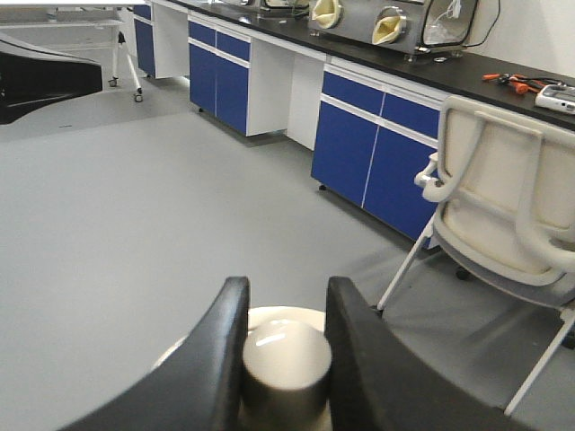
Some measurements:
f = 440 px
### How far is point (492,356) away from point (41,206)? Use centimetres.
197cm

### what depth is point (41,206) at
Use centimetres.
208cm

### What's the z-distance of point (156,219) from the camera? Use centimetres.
207cm

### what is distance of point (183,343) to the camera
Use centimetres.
9cm

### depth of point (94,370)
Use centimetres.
132cm

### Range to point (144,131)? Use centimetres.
300cm

